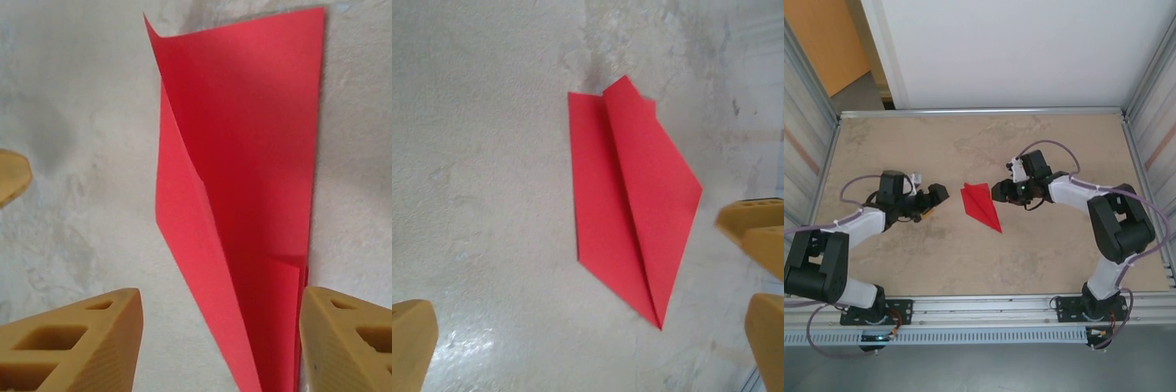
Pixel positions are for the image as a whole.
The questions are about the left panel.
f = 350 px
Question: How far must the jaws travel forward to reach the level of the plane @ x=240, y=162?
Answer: Still 7.6 cm.

